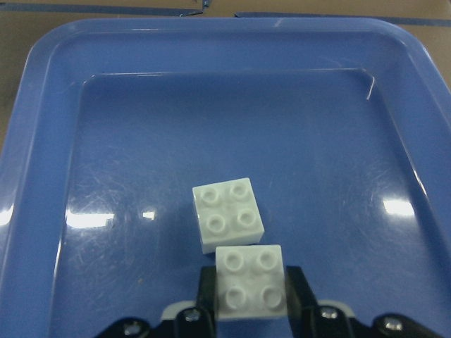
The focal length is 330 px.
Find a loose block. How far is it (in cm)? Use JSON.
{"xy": [227, 213], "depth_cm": 17.2}
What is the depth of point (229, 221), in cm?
17.0
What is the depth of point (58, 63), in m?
0.212
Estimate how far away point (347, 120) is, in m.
0.233
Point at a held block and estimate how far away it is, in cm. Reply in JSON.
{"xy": [250, 281], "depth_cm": 15.2}
